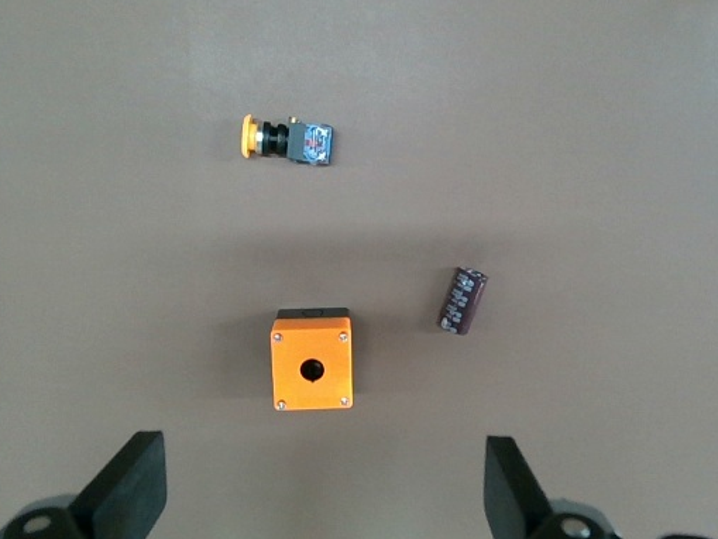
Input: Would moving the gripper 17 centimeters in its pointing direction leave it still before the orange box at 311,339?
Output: Yes
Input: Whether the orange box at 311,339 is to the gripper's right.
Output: No
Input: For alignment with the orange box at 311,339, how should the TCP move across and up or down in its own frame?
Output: 3.5 centimeters left; 5.7 centimeters down
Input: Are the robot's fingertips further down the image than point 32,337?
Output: Yes
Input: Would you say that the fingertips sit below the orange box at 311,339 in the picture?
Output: Yes
